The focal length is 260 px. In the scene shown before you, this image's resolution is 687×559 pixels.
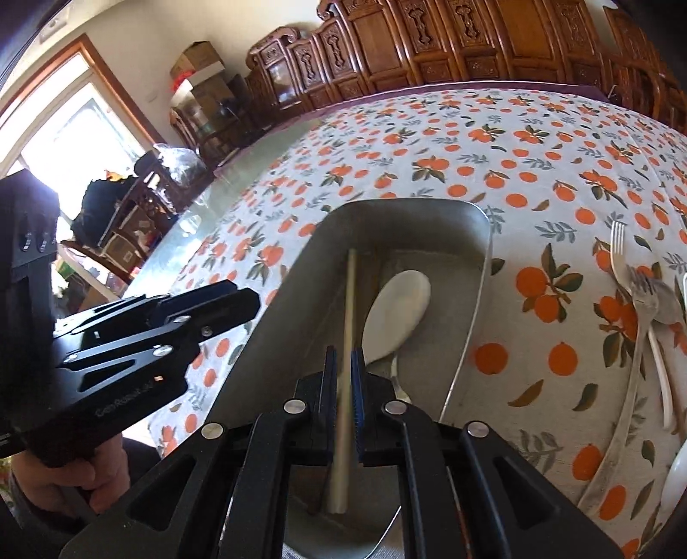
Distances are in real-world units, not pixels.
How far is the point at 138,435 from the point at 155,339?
0.921 feet

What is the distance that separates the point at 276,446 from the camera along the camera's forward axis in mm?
62

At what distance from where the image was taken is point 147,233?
1184 millimetres

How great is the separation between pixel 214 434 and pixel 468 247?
0.595 ft

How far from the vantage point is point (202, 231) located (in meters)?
0.490

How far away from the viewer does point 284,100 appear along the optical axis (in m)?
1.394

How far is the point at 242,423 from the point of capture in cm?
15.2

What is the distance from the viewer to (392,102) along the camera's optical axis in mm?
499

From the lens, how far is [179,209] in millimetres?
1291

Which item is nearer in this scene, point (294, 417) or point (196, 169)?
point (294, 417)

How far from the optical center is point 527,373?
4.81 inches

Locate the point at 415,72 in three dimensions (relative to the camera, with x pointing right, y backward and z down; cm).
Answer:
(33.9, -88.0, -100.7)

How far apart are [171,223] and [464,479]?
4.487 feet

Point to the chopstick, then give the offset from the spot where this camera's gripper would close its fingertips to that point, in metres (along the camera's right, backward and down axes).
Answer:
(349,297), offset (0.004, -0.068, -0.031)

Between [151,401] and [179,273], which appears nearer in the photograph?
[151,401]

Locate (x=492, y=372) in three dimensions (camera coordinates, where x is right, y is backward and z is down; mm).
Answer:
(89, -133, 49)

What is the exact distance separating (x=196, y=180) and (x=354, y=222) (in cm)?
177.6

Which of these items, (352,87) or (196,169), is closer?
(352,87)

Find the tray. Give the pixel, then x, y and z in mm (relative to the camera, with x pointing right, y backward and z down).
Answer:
[486,228], at (84, -135, -36)
